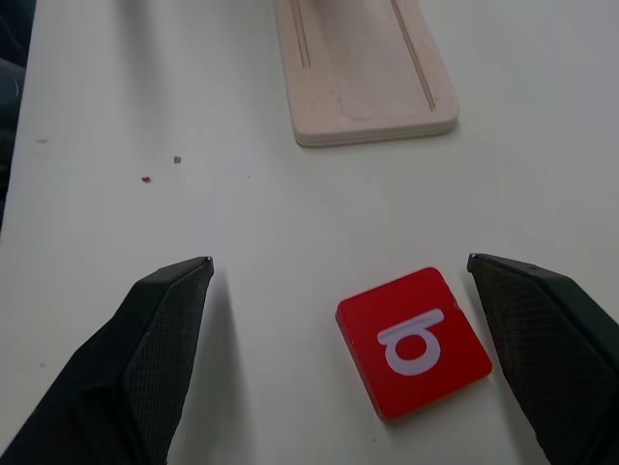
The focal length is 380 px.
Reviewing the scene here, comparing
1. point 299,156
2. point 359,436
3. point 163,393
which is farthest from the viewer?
point 299,156

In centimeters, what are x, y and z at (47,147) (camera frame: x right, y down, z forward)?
(-9.4, -3.1, 13.9)

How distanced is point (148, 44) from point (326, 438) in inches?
6.48

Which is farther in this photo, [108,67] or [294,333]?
[108,67]

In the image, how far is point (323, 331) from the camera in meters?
0.108

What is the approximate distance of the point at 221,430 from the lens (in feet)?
0.316

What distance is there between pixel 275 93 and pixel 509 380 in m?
0.124

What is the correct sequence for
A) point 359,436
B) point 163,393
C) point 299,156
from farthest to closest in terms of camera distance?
point 299,156 → point 359,436 → point 163,393

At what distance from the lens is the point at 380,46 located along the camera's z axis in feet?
0.516

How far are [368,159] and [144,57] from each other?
0.103 metres

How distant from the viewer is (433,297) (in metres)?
0.101

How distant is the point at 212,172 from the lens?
0.134 m

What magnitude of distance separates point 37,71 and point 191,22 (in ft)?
0.217

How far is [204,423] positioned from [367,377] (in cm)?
4.3

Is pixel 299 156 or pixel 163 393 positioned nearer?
pixel 163 393

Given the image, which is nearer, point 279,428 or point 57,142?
point 279,428

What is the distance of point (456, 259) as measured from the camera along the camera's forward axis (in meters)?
0.118

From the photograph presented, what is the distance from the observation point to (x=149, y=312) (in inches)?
2.64

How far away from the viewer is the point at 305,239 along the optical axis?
12.2cm

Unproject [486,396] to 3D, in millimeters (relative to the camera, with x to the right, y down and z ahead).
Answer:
(47, 43, 99)

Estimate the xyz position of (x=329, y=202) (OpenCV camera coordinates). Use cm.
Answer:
(0.8, -1.0, 12.9)

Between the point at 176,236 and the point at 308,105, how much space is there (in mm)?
68

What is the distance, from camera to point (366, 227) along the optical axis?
4.91 inches
